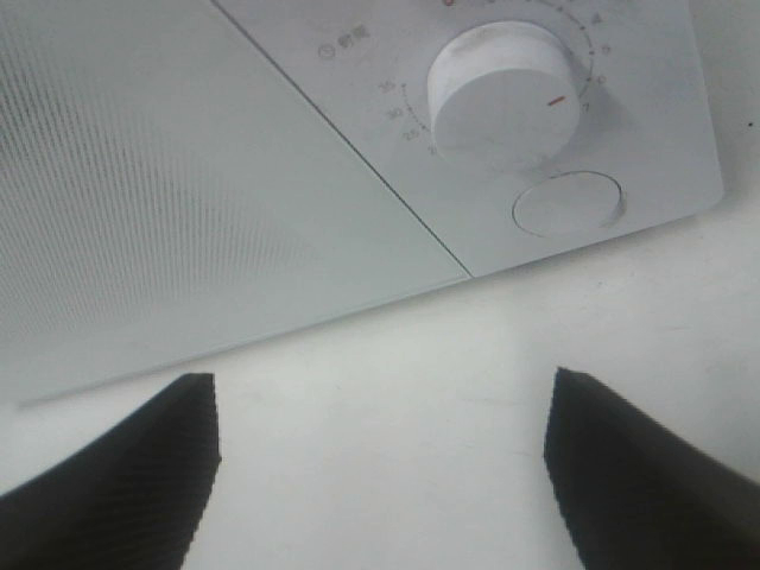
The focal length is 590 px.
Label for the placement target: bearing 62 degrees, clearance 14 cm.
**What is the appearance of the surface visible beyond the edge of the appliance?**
It is a plain, pale, whitish surface.

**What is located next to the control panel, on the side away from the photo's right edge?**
A pale panel with a fine dotted or ribbed pattern is next to the control panel.

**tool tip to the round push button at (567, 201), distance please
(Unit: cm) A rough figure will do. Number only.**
11

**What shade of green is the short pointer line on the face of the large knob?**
Red

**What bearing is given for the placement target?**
The bearing given for the placement target is 62 degrees.

